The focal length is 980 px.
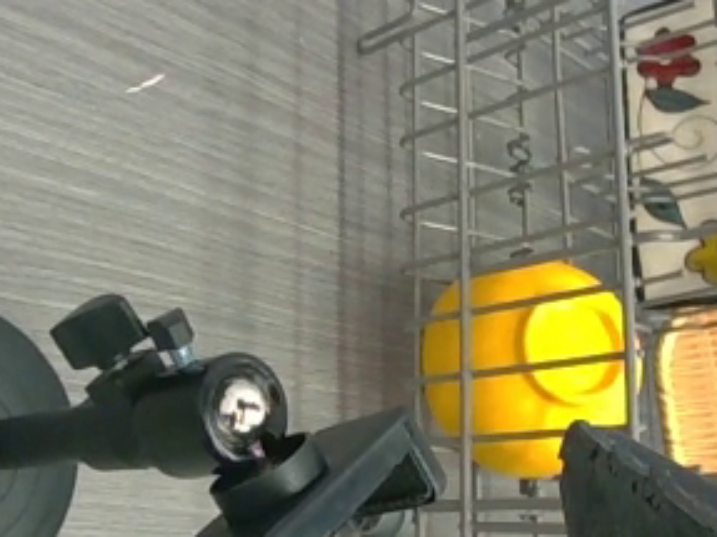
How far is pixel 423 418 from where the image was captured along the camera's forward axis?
0.524 m

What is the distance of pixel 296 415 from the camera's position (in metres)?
0.471

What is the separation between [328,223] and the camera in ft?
1.690

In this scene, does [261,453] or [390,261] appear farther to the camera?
[390,261]

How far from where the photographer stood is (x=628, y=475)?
0.123 m

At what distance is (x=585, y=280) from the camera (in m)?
0.473

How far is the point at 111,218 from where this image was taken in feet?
1.366

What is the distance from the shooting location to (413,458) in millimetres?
237

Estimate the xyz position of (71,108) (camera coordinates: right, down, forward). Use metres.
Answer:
(-0.122, -0.068, 0.413)

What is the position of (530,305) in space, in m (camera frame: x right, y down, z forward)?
(0.078, 0.017, 0.452)

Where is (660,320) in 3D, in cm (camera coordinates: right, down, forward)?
(20.1, 3.6, 66.6)

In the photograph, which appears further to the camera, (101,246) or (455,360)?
(455,360)

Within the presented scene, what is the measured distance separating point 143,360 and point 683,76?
535mm

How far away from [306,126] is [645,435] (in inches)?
12.51

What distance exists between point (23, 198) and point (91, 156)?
0.040 metres

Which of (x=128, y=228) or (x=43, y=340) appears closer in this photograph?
(x=43, y=340)

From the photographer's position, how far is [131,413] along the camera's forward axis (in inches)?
9.01

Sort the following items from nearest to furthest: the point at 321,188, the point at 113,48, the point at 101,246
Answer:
the point at 101,246, the point at 113,48, the point at 321,188

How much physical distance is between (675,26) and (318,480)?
21.89 inches

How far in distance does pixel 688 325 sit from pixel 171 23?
0.393 meters

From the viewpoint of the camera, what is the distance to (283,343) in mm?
475

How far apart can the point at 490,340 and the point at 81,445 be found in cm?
24.6

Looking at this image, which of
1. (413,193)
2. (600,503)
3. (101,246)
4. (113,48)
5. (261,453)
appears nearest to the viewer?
(600,503)
